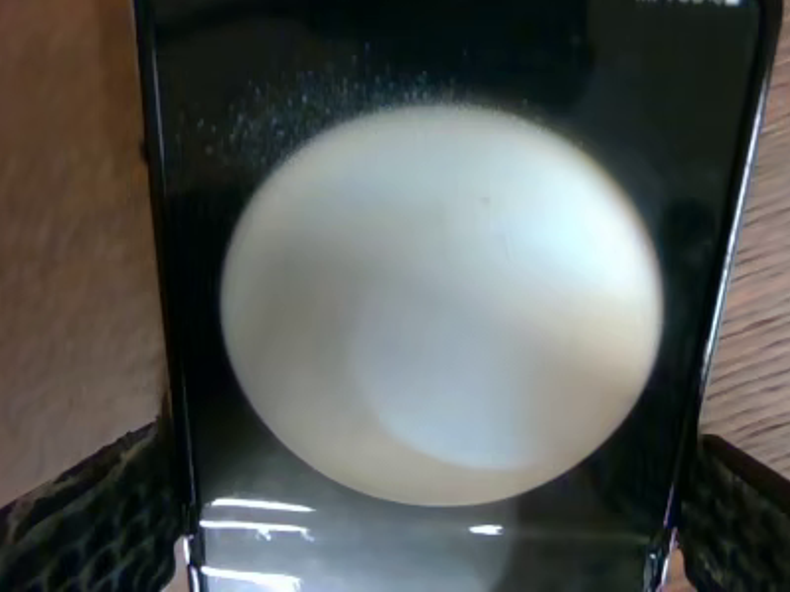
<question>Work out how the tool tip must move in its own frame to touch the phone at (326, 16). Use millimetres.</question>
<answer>left: 12; up: 63; forward: 5</answer>
